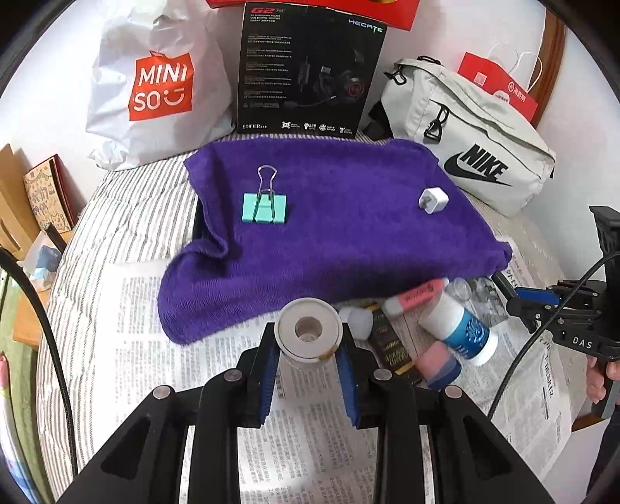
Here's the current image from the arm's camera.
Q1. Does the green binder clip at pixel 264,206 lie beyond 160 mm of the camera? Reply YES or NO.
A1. YES

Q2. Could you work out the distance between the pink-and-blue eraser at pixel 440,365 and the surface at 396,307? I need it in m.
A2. about 0.061 m

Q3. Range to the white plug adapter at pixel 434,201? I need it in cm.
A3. about 26.2 cm

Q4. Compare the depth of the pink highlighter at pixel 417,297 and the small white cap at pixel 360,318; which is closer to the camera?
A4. the small white cap

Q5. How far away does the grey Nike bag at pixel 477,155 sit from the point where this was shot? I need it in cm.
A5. about 28.6 cm

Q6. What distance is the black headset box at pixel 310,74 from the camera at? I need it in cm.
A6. about 26.8 cm

